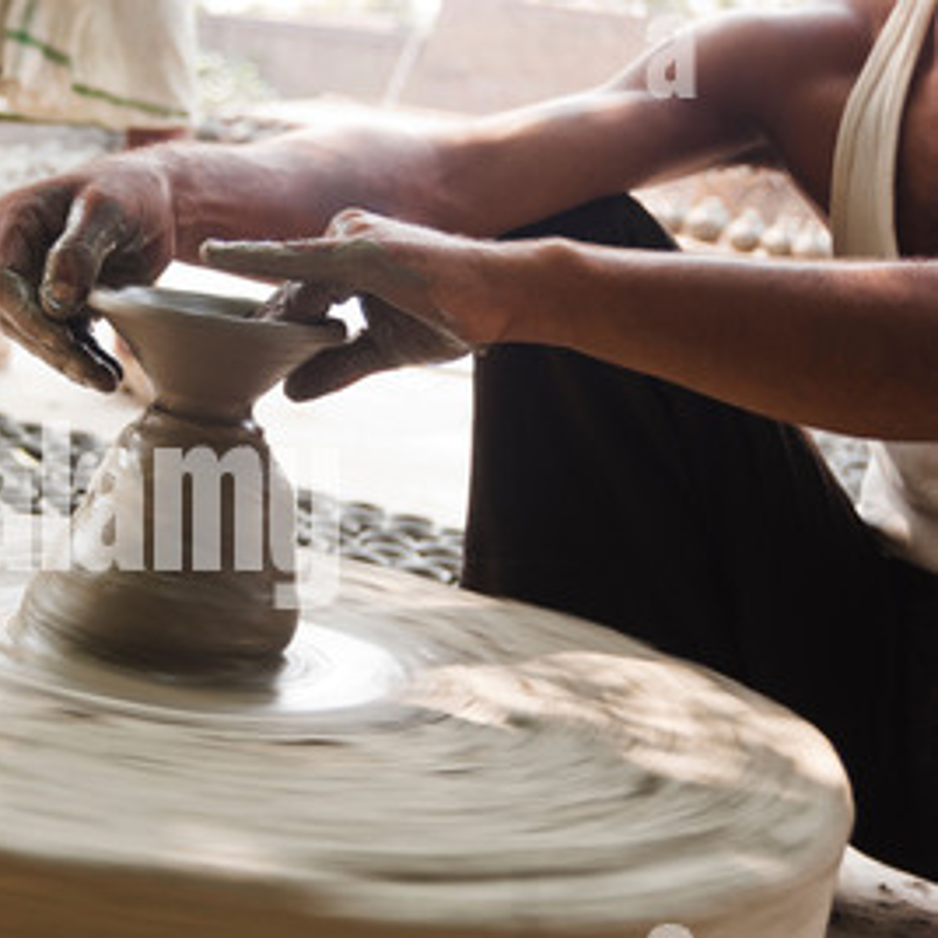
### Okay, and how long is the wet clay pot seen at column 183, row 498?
Maybe 25 cm.

